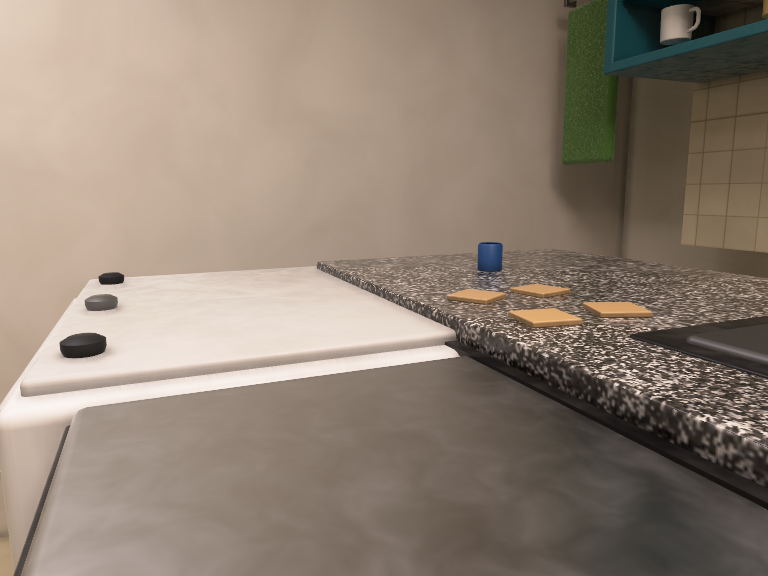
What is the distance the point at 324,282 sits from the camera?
1.339 m

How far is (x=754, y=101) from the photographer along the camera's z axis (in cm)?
180.6

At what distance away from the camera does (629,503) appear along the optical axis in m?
0.423

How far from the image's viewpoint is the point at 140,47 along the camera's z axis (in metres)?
1.737

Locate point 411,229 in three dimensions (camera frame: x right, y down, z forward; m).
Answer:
(0.107, -0.228, 2.188)

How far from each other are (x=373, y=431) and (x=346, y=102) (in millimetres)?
1672

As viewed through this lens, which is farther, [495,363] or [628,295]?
[628,295]

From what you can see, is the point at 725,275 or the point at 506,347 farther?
the point at 725,275

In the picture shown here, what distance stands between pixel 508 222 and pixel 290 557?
6.967ft

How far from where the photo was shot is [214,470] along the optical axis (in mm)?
478

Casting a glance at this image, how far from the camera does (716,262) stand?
218.3cm

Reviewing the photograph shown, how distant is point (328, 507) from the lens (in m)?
0.421

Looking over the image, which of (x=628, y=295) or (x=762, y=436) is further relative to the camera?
(x=628, y=295)

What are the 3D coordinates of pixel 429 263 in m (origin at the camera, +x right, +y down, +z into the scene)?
(0.123, -0.066, 1.519)

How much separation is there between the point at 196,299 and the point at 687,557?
979 millimetres

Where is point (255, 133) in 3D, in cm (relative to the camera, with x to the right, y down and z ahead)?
(-43.7, -52.6, 190.8)

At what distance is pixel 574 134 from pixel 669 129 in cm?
50.1

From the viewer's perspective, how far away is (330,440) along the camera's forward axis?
534 millimetres

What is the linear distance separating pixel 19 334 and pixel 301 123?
1.127m

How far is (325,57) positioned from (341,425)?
168.9cm

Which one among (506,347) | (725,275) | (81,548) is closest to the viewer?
(81,548)

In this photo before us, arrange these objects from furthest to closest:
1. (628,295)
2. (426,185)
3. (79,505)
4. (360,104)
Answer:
(426,185), (360,104), (628,295), (79,505)

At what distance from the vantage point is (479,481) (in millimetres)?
457
